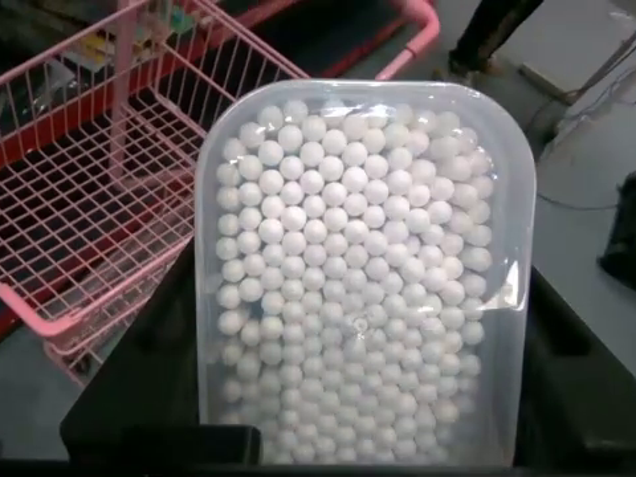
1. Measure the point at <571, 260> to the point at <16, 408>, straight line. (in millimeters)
I'd say 1763 mm.
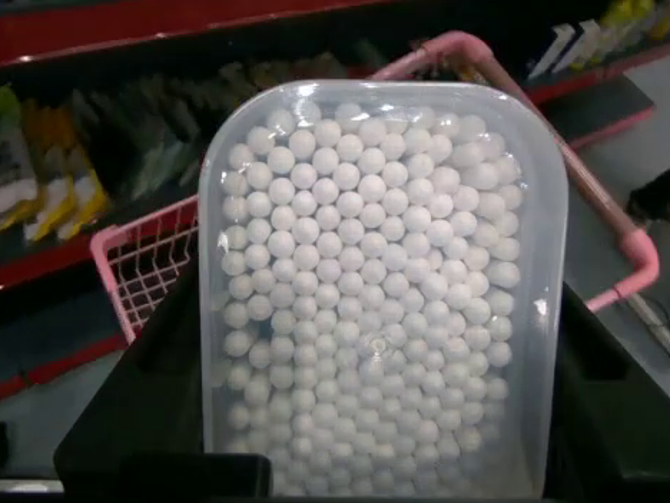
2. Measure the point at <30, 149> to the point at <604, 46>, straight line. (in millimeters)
I'd say 1350 mm.
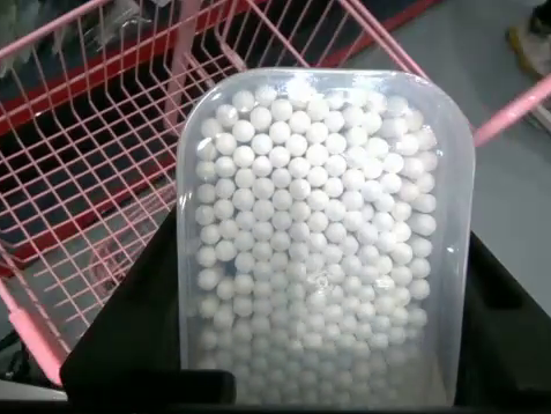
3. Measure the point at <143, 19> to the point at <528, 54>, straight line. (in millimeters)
I'd say 1432 mm.
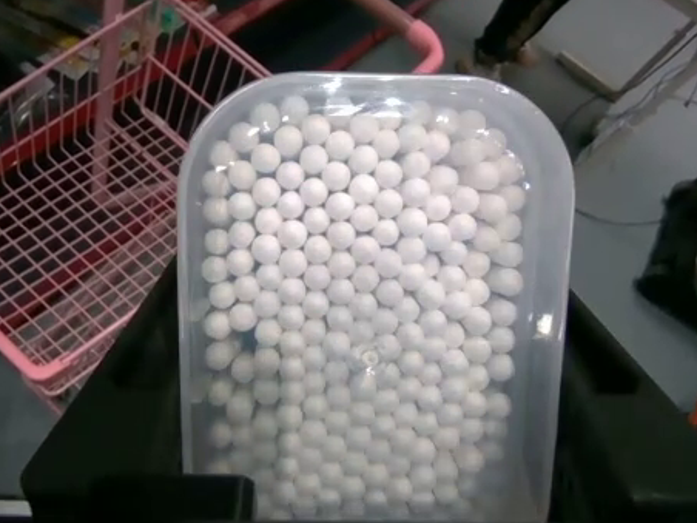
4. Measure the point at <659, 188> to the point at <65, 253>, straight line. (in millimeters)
I'd say 2049 mm.
